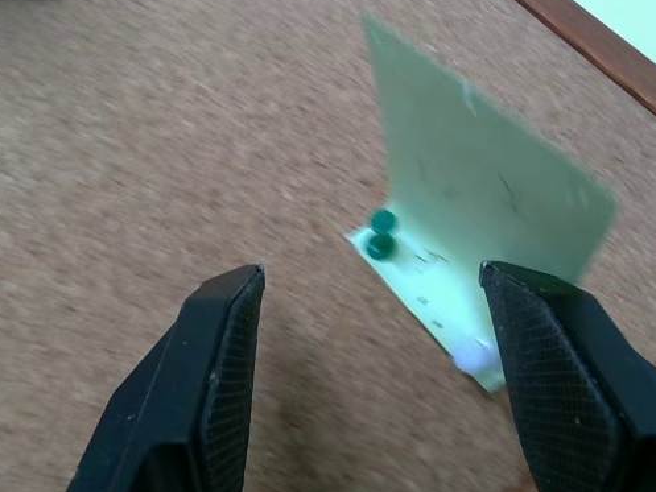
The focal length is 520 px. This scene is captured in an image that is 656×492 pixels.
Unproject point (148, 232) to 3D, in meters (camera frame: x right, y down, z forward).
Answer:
(-0.046, -0.003, 0.133)

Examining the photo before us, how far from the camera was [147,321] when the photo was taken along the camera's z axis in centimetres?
12.1

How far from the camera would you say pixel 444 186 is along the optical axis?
12.1cm

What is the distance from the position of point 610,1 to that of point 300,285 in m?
0.188

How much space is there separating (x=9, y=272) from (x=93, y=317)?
24 mm

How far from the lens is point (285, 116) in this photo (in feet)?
0.516

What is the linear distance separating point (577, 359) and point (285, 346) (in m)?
0.068

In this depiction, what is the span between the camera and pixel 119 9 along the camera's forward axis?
0.173 m

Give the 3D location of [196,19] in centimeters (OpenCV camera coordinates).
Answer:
(-4.5, -7.8, 17.5)

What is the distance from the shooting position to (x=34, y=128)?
0.475 ft

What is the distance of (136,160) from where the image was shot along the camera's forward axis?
0.470 feet

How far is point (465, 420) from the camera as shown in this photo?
0.389 feet

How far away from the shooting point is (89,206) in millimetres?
134

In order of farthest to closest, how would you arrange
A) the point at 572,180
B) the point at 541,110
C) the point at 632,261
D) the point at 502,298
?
1. the point at 541,110
2. the point at 632,261
3. the point at 502,298
4. the point at 572,180

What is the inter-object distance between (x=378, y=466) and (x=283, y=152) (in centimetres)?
8.7

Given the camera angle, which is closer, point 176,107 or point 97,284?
point 97,284

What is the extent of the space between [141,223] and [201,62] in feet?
0.204

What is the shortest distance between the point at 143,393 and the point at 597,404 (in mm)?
58

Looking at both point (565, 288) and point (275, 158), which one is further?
point (275, 158)

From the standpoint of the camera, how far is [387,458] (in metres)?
0.113

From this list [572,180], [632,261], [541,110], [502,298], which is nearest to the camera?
[572,180]

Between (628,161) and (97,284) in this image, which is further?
(628,161)

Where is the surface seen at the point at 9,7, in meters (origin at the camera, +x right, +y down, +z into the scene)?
(-0.106, -0.080, 0.168)
